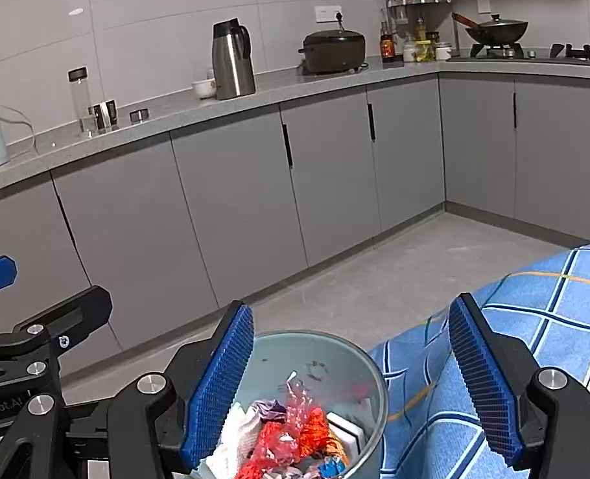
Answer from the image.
What's the distance to point [277, 207] from the camera position?
4.7 feet
is the camera less than 6.7 feet away from point [274, 88]
Yes
Is point [68, 282] nearer than 2 feet to the camera or not?
No
